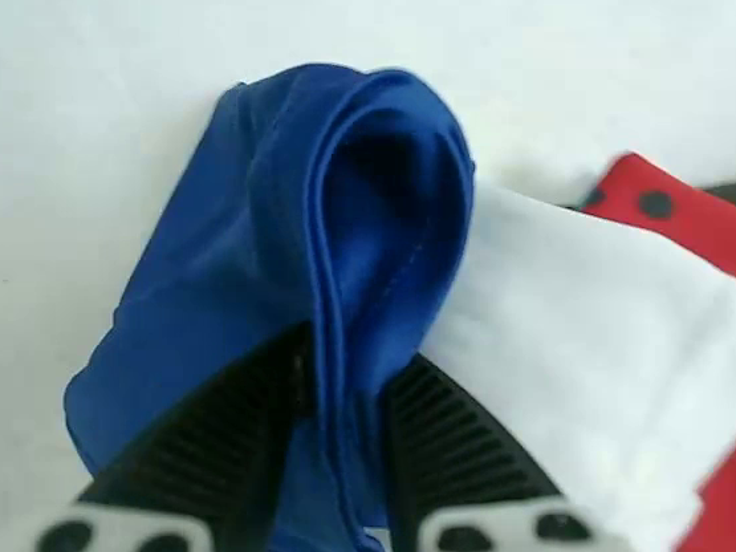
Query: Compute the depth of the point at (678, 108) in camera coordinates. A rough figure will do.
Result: 23 centimetres.
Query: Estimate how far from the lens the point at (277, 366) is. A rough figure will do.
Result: 12 centimetres.
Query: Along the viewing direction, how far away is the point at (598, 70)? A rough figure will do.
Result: 23 centimetres.
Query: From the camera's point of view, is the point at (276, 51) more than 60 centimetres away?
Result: No.
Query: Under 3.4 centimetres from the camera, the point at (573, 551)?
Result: No.
